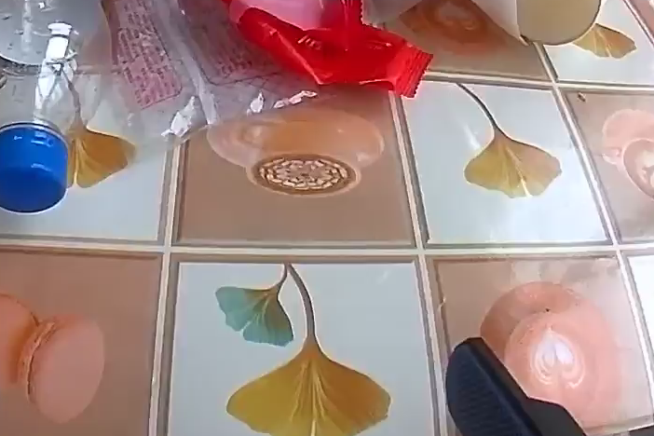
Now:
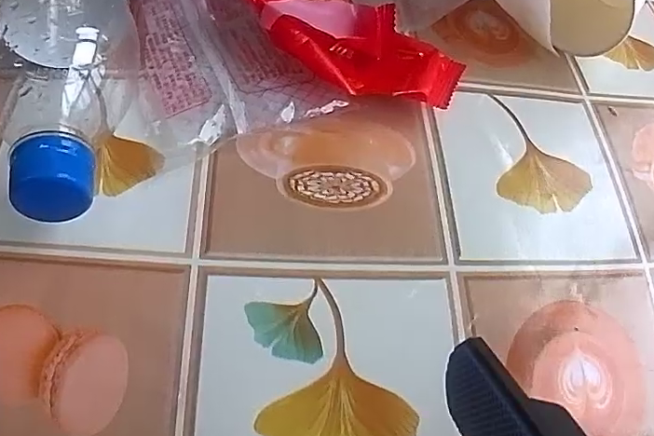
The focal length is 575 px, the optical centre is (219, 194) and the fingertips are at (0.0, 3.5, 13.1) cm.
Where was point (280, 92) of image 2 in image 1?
[250, 84]
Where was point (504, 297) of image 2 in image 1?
[474, 280]
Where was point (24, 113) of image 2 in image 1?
[0, 107]
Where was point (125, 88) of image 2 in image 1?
[98, 83]
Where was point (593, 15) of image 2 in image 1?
[562, 4]
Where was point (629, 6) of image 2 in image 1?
out of view
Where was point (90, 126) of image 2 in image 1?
[64, 119]
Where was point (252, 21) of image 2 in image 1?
[223, 16]
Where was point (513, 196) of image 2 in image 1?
[482, 181]
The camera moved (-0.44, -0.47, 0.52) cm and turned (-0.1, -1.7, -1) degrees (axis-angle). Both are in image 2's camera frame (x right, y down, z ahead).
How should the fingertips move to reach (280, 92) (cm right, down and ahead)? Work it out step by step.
In image 1: (250, 84)
Lens distortion: small
Without the rotation = (250, 84) rotated by (0.1, 1.7, 1) degrees = (269, 83)
Shift in x = 269 - 280 = -11 px
Pixels from centre = 269 - 219 = 50 px
Depth = (focal length × move right - pixels from centre × move ahead) / shift = (575 × (-0.44) - 50 × 0.52) / (-11) = (-253 - 26) / (-11) = -279 / (-11) = 25.4 cm
Right of the camera = (x - centre x) × depth / focal length = (280 - 219) × 25.4 / 575 = 2.7 cm
Down from the camera = (y - centre y) × depth / focal length = (92 - 194) × 25.4 / 575 = -4.5 cm
Offset = (right, down, depth) - fingertips = (2.7, -4.5, 25.4) - (0.0, 3.5, 13.1) = (2.7, -8.0, 12.3) cm
Between the fingers? no
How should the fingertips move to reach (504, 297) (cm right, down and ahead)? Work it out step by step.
In image 1: (474, 280)
Lens distortion: too large to triangulate
Estimated depth ≈ 19.8 cm
Right of the camera ≈ 10.9 cm
Down from the camera ≈ 4.0 cm
Offset = (right, down, depth) - fingertips = (10.9, 4.0, 19.8) - (0.0, 3.5, 13.1) = (10.9, 0.5, 6.7) cm
Between the fingers? no
